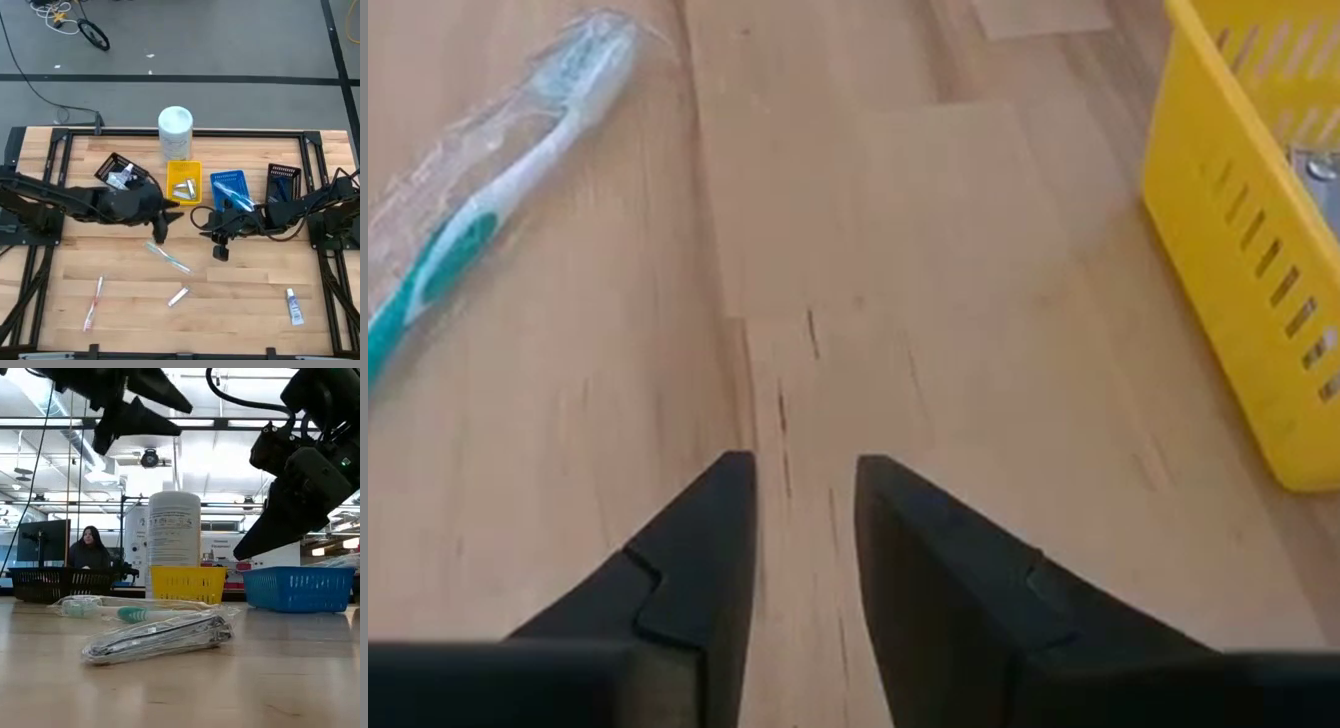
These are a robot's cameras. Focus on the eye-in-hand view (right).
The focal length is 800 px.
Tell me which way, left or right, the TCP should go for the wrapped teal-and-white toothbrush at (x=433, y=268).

left

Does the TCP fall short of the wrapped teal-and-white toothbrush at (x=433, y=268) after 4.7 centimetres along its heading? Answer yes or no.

yes

